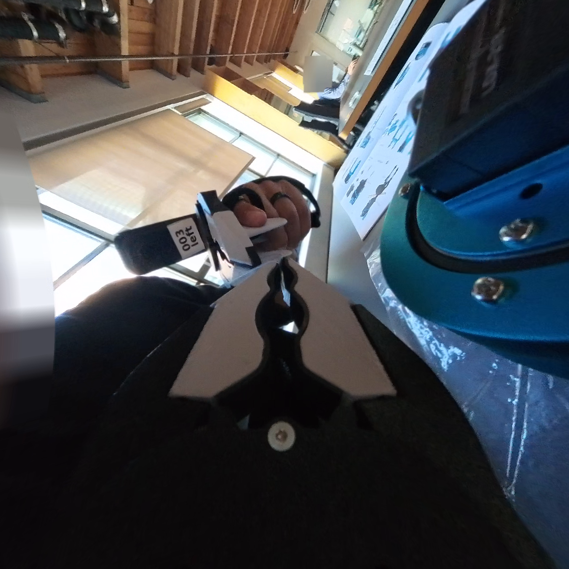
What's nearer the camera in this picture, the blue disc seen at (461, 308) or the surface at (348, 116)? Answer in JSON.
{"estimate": "blue disc seen at (461, 308)"}
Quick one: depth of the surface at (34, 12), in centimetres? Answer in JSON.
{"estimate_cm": 192.4}
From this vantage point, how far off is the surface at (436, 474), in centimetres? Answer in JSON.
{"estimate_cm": 4.6}
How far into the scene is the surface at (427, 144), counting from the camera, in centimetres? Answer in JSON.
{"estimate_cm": 6.4}
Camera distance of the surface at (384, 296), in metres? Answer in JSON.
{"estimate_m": 0.218}
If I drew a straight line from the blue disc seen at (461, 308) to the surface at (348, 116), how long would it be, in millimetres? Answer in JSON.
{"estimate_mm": 1135}
